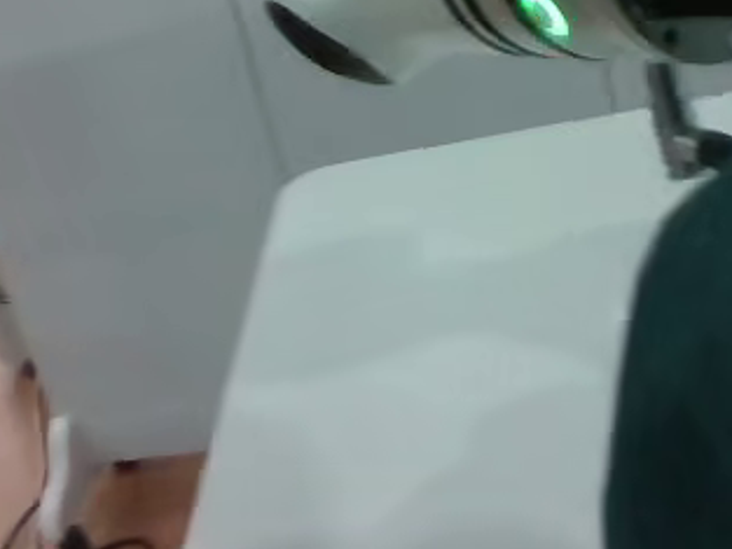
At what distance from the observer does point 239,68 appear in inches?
63.13

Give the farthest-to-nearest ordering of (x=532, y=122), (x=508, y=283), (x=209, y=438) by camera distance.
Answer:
(x=209, y=438)
(x=532, y=122)
(x=508, y=283)

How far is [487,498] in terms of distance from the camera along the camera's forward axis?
1.526ft

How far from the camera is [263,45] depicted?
5.171 feet

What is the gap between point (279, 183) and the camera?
168.0 centimetres

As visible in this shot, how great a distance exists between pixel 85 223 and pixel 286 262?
46.53 inches

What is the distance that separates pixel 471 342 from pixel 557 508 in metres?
0.117

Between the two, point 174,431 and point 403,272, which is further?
point 174,431

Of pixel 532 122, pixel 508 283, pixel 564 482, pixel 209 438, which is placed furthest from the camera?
pixel 209 438

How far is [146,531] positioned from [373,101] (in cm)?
77.7

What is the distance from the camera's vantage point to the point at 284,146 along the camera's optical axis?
1645 mm

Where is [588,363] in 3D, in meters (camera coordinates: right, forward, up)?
(0.083, 0.528, -0.033)

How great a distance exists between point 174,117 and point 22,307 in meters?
0.398

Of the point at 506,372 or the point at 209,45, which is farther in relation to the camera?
the point at 209,45

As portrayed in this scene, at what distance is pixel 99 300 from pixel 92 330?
55 mm

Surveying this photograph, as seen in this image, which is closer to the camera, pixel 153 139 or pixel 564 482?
pixel 564 482

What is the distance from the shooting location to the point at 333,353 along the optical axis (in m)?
0.572

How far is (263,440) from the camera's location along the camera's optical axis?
20.62 inches

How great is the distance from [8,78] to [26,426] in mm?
879

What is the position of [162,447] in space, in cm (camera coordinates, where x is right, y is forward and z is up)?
(-28.1, 199.5, -23.9)

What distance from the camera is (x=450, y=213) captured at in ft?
2.196

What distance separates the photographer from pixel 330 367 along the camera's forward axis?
0.563 meters

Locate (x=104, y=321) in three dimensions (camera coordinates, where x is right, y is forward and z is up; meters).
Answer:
(-0.343, 1.885, -0.061)
